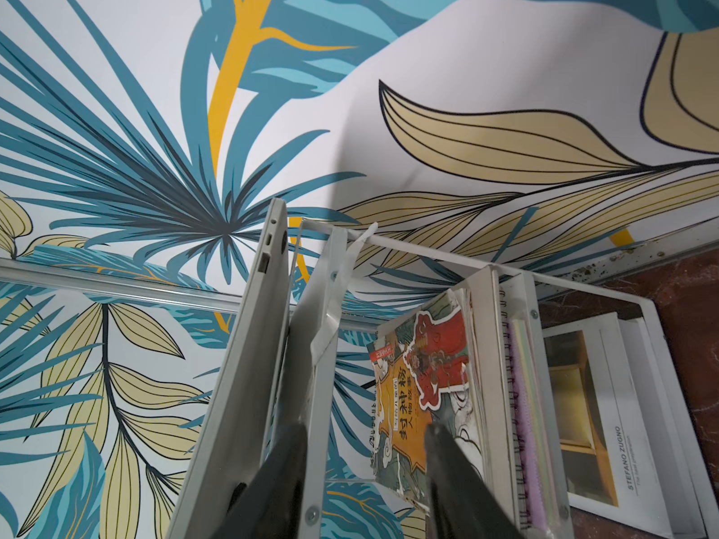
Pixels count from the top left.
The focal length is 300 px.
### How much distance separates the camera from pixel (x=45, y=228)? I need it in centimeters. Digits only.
46.0

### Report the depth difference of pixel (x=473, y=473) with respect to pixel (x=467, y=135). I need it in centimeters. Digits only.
-16.9

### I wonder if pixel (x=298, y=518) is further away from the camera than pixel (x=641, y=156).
No

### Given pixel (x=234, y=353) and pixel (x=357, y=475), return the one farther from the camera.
pixel (x=357, y=475)

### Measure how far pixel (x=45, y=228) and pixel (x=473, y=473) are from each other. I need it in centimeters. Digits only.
63.9

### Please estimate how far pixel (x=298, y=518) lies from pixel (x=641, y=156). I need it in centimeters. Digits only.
32.7

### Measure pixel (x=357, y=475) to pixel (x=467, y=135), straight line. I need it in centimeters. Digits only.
68.3

